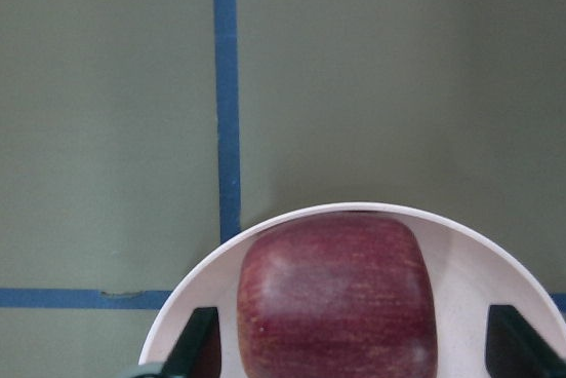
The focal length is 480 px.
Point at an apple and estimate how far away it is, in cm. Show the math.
Location: (335, 311)
Endpoints: (238, 325), (433, 310)
Size in pixels = sqrt((433 - 238)^2 + (325 - 310)^2) = 196 px
Actual size: about 6.3 cm
Depth = focal length * actual size / size in pixels = 480 * 6.3 / 196 = 15.4 cm
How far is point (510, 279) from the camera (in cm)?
20.3
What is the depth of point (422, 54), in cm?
20.9
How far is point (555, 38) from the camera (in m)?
0.207
